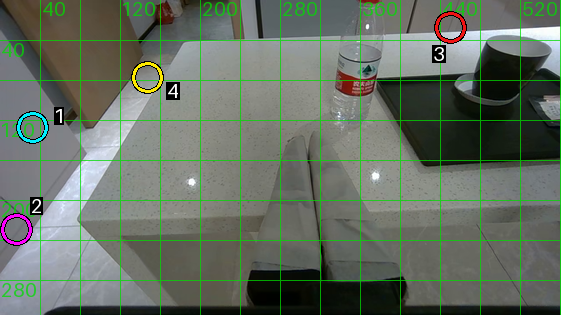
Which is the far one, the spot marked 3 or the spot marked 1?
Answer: spot marked 3
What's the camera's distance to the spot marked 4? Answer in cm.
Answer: 281.0
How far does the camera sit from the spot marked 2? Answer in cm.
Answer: 140.1
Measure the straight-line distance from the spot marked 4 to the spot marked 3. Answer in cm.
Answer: 265.3
